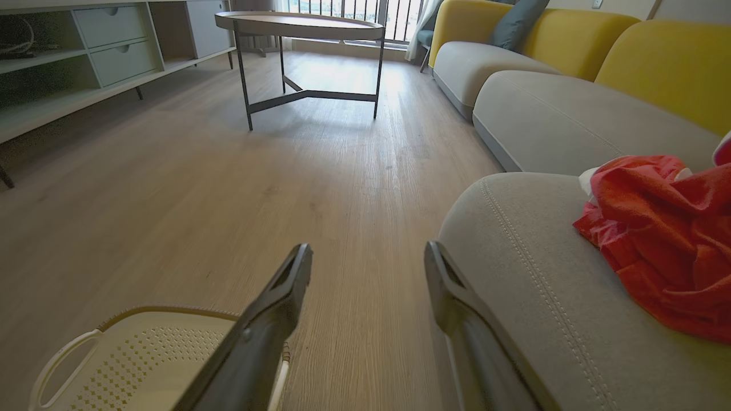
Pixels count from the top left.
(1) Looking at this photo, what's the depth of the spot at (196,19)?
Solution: About 168.4 centimetres.
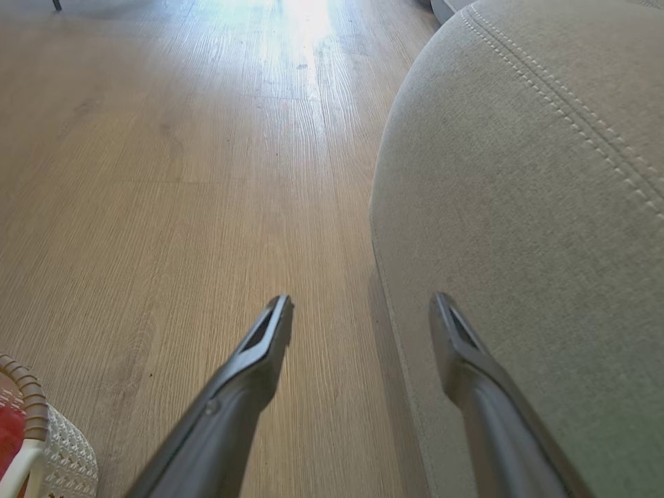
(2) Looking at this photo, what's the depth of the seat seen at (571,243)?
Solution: About 12.8 centimetres.
